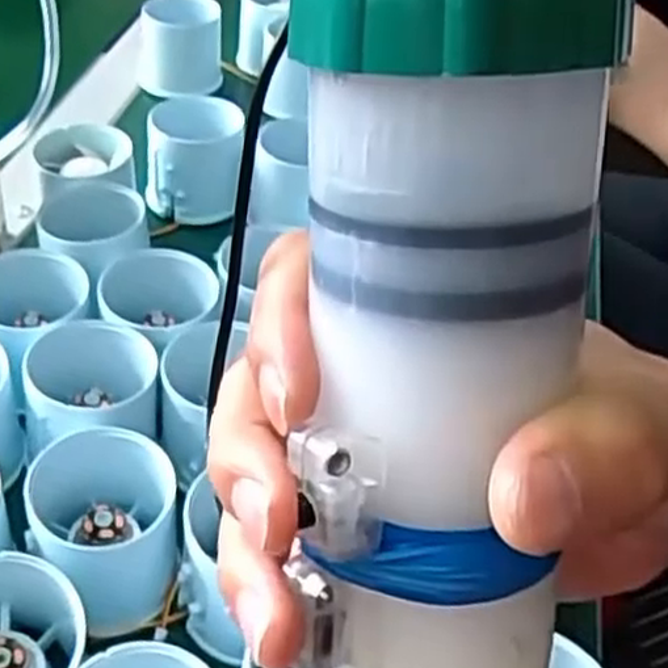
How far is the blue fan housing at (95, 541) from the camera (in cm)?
33.3
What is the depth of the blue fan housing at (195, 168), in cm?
51.7
